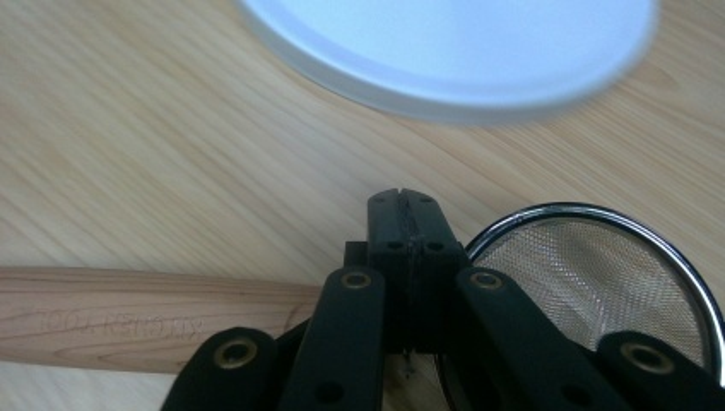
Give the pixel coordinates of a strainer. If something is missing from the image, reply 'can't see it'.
<599, 274>
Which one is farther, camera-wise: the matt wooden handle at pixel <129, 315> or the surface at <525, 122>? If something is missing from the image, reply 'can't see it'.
the surface at <525, 122>
